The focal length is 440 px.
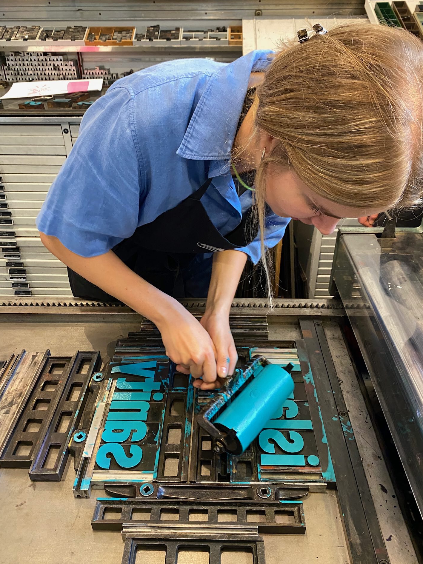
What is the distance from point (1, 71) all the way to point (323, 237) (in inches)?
93.0

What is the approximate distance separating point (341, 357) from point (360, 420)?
0.22m

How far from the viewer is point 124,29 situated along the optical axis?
274 cm

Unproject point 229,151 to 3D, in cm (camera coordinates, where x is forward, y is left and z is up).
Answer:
(96, -4, 29)

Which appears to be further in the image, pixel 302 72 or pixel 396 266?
pixel 396 266

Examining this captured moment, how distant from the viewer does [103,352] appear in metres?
1.29

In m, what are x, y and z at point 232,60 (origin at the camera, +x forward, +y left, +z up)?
(2.79, -0.13, 1.41)

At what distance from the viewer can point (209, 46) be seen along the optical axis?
266 cm

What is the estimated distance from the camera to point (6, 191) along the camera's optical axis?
268 cm

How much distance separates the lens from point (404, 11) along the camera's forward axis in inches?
98.1

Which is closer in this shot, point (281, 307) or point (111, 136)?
point (111, 136)

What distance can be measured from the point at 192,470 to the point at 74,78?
2.74 m

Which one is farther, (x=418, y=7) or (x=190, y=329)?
(x=418, y=7)

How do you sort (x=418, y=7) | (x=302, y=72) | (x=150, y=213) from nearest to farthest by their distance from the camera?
(x=302, y=72) → (x=150, y=213) → (x=418, y=7)

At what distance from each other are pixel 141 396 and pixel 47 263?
6.74 feet

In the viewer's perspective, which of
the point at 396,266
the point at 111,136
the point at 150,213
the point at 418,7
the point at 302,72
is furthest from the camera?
the point at 418,7

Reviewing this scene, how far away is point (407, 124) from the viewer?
0.71m

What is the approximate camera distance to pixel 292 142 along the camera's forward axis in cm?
76

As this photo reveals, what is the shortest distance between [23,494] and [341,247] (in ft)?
3.56

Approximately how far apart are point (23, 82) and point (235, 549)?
300cm

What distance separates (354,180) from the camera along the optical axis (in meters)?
0.72

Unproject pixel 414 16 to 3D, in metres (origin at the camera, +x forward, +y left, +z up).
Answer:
(2.41, -1.12, 1.46)

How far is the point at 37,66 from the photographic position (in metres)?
2.87
